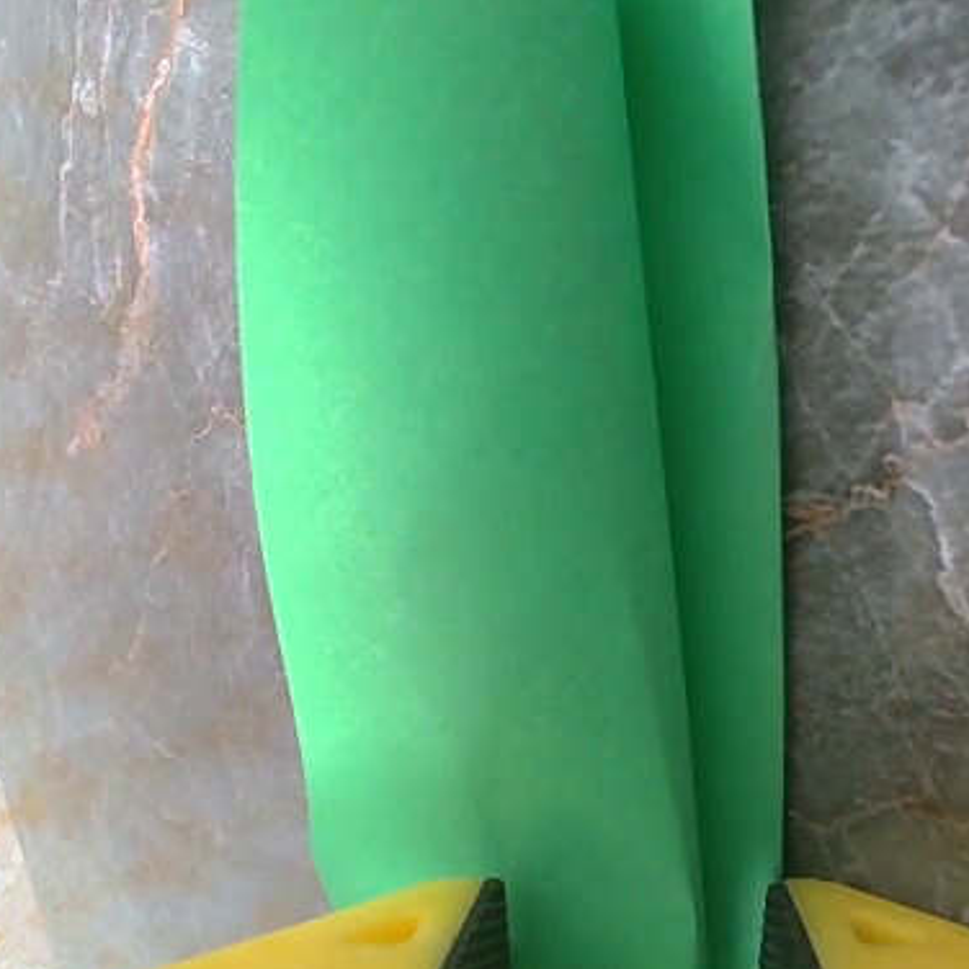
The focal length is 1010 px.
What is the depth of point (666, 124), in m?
0.074
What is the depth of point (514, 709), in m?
0.080
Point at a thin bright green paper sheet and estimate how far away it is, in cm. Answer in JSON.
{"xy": [506, 274], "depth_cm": 7.0}
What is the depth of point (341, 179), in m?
0.071
